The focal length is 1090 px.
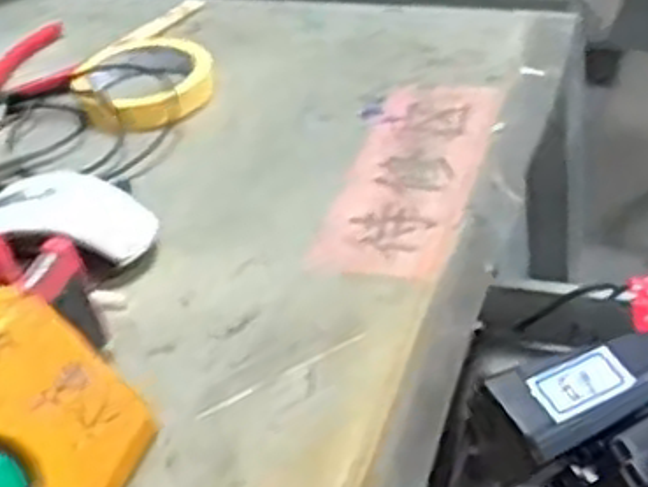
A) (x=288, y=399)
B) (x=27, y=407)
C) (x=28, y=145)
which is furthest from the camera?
(x=28, y=145)

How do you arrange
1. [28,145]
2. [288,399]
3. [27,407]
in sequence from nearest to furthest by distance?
[27,407], [288,399], [28,145]

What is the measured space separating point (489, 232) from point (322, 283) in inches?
4.48

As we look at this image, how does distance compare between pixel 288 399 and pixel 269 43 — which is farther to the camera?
pixel 269 43

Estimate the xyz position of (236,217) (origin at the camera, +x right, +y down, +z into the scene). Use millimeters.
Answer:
(-52, -16, 672)

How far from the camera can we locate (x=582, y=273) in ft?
5.510

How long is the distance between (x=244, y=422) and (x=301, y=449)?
0.036 metres

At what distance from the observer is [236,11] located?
2.856 feet

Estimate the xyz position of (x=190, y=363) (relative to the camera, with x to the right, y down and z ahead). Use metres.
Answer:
(-0.068, 0.062, 0.586)

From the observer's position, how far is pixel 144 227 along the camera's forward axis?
654 mm

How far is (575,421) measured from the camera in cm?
28.9

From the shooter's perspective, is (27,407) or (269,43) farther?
(269,43)

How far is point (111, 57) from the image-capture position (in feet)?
2.736

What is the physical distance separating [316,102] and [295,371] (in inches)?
10.40

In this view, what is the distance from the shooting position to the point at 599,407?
0.291 m

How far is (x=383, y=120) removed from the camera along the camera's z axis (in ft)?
2.446

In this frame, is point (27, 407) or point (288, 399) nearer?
point (27, 407)

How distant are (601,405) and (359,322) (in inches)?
11.62

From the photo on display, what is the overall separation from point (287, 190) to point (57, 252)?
176mm

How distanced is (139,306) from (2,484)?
0.471 feet

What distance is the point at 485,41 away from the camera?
2.520 feet

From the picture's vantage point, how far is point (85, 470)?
50.7 cm

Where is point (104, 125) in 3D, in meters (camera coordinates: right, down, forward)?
(-0.146, -0.080, 0.764)
